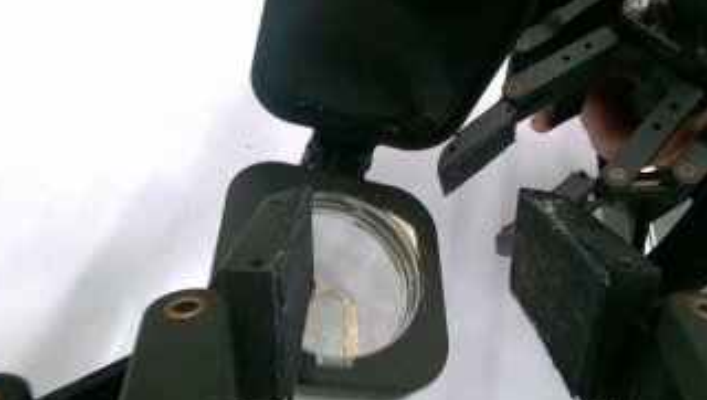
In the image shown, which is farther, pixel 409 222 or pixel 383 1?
pixel 409 222

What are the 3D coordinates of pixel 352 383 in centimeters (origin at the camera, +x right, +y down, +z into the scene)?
(0.0, 5.1, 13.1)

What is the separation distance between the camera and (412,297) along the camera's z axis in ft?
0.516

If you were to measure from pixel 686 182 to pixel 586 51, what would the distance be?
0.065 metres

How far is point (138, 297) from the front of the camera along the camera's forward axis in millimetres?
207

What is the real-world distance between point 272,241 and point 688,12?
0.584ft

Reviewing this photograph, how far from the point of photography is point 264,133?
0.278 m

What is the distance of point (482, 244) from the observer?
0.936 ft

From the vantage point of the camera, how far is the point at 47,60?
25.9cm

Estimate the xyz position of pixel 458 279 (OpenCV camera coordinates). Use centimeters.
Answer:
(5.9, 4.5, 26.6)

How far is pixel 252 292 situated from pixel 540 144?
1.063 ft

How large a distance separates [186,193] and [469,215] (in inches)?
6.45

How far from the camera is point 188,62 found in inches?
11.38

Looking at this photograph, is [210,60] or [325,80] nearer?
[325,80]

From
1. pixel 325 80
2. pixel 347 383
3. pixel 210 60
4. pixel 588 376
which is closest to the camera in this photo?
pixel 588 376

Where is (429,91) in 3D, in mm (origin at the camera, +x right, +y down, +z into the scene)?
(25, -35, 157)

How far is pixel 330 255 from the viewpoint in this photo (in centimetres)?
16.9

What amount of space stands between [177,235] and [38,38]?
5.48 inches

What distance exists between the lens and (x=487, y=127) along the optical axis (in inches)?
7.86

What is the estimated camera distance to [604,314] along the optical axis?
0.070 meters

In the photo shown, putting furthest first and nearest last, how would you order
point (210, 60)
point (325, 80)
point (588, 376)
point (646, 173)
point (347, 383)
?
point (210, 60) > point (646, 173) > point (325, 80) > point (347, 383) > point (588, 376)

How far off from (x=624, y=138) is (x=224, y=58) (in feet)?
0.747

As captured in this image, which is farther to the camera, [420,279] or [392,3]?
[420,279]
